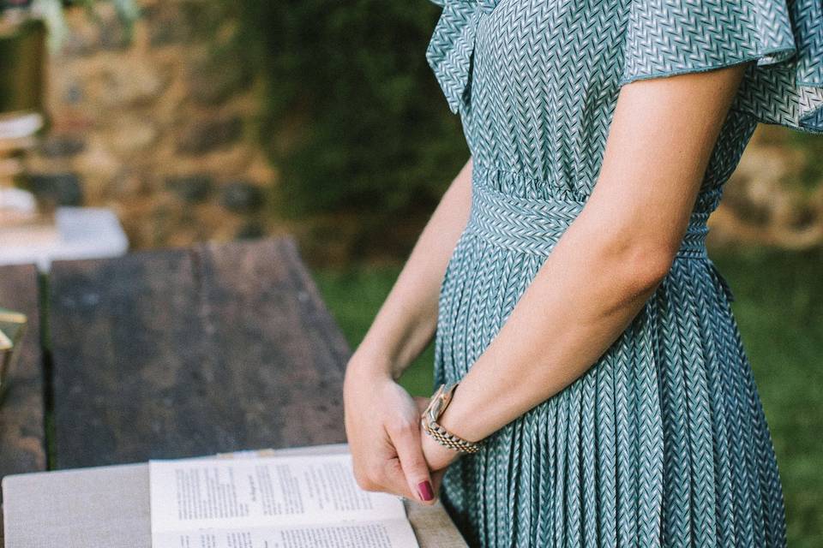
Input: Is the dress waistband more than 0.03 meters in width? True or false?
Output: True.
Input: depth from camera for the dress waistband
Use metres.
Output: That's 1.58 meters.
